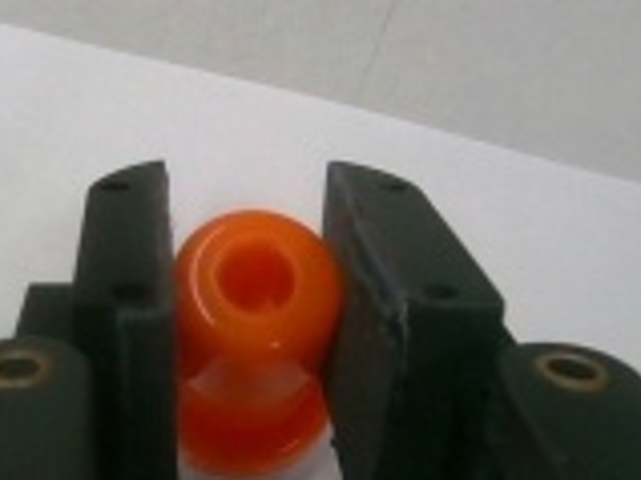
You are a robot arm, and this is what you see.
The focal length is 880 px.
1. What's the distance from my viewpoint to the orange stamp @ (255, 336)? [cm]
~9.4 cm
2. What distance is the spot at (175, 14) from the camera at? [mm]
~150 mm
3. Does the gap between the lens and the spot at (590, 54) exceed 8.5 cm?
Yes
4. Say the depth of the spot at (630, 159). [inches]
~5.7 in
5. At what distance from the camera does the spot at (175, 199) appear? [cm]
~13.1 cm
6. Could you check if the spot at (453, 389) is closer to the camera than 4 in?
Yes
